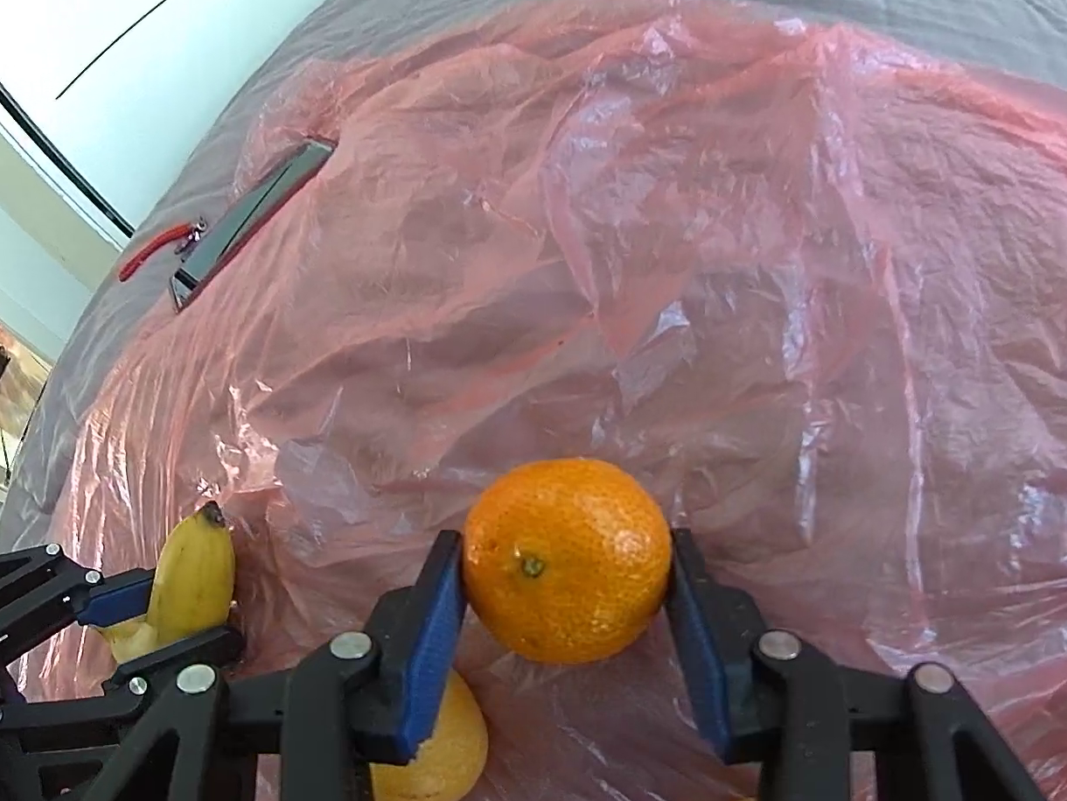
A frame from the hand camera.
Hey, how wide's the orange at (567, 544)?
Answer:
1.5 inches
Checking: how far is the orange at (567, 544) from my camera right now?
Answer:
3.6 inches
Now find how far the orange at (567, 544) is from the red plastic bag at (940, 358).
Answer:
4.3 inches
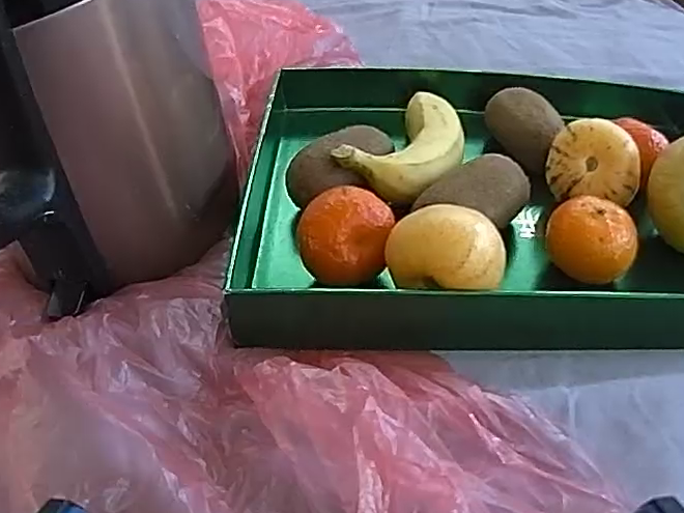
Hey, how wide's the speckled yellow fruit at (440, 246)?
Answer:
2.0 inches
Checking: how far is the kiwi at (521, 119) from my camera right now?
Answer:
14.2 inches
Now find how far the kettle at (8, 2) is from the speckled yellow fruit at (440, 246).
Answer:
7.9 inches
